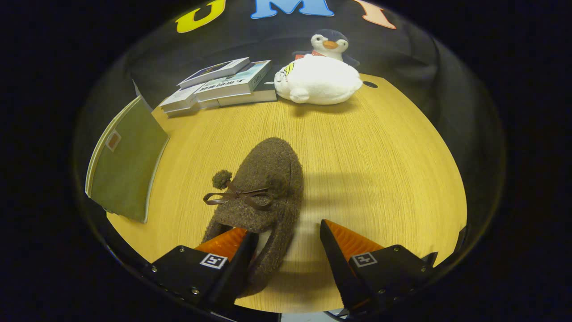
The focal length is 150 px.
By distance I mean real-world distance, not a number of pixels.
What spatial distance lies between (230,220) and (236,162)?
0.440 feet

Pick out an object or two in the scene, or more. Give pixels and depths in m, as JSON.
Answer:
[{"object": "wooden counter", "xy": [380, 170], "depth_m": 0.203}, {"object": "small square black-and-white coded marker", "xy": [213, 260], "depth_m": 0.063}]

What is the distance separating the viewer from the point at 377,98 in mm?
323

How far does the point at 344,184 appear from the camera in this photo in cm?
19.8

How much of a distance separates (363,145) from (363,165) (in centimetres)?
4.6

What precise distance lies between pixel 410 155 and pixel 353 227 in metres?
0.20

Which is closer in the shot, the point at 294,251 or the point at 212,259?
the point at 212,259

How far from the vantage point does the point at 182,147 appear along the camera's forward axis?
0.28 metres

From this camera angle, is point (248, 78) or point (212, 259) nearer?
point (212, 259)

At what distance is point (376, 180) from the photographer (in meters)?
0.20

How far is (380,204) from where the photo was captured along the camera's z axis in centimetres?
17.3

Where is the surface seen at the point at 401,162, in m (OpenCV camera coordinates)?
(0.199, -0.009, 0.207)

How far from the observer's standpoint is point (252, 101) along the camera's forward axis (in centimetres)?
32.8

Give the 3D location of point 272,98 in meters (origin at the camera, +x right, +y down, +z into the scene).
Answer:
(-0.043, -0.191, 0.322)

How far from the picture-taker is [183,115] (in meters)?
0.36

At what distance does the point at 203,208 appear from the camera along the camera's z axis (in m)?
0.19

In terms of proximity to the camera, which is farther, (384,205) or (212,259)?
(384,205)

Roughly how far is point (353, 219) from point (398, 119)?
0.30 m
